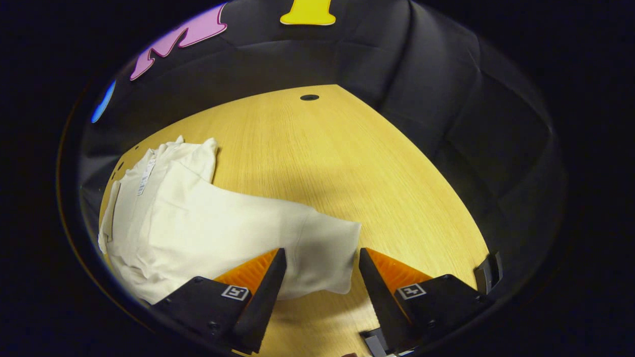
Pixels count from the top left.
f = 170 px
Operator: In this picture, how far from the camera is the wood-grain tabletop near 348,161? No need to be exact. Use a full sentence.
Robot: From where the picture was taken, the wood-grain tabletop near 348,161 is about 0.24 meters away.
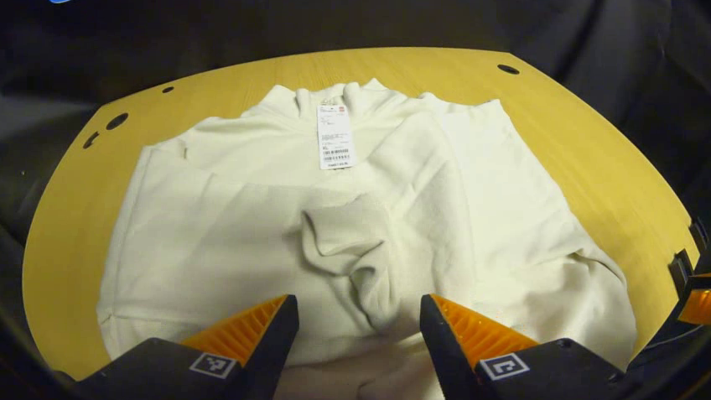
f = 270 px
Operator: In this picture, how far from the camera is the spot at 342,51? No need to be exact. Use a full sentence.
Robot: From where the picture was taken, the spot at 342,51 is about 0.48 meters away.
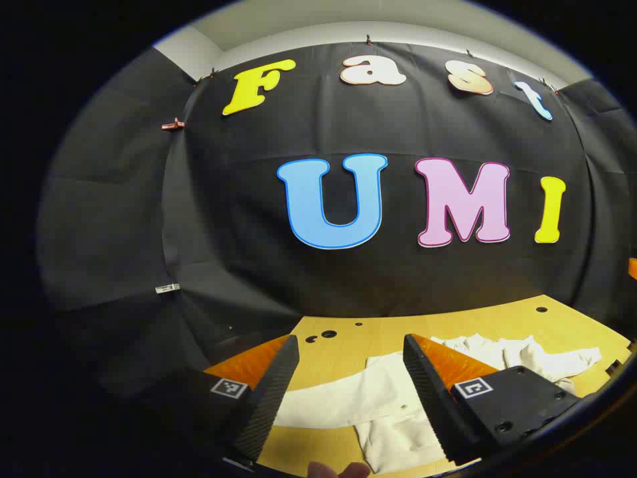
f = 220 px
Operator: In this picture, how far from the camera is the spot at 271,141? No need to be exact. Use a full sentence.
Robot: From where the picture was taken, the spot at 271,141 is about 0.64 meters away.
